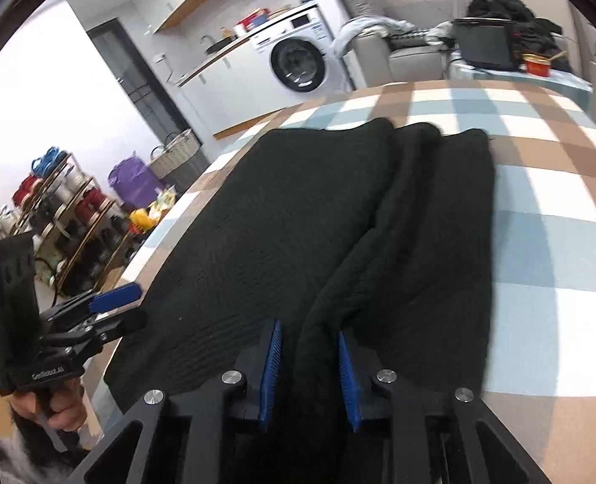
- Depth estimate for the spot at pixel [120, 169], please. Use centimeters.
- 137.3 centimeters.
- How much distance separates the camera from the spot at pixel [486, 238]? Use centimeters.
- 14.2 centimeters.
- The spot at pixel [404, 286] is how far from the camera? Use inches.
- 5.8 inches.
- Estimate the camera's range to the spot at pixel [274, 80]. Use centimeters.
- 214.8 centimeters.
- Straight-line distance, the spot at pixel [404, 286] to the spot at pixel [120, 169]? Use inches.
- 71.5 inches.
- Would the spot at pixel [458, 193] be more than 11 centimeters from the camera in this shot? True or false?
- True.
